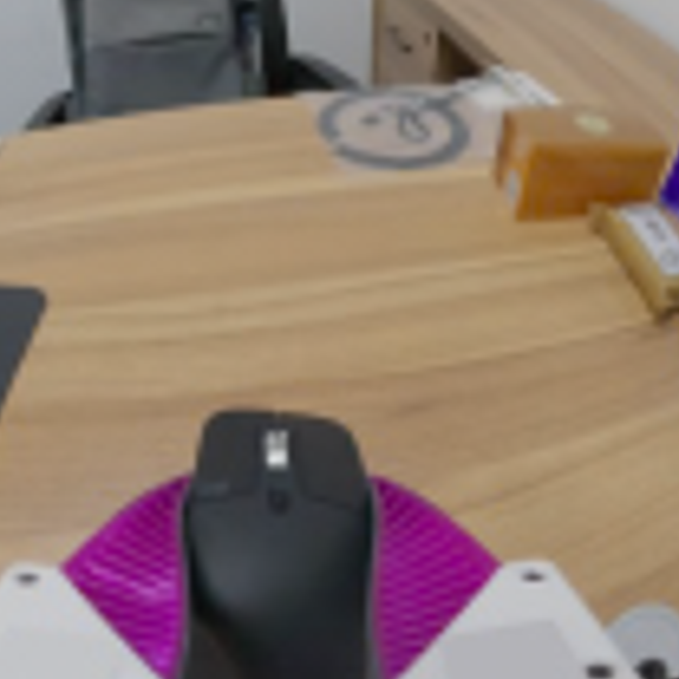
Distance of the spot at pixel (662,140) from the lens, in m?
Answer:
~0.44 m
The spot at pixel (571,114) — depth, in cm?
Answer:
~46 cm
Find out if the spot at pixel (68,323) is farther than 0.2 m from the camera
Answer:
yes
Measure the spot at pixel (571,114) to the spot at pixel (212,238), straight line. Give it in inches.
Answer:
~13 in
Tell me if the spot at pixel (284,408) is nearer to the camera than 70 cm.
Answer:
yes
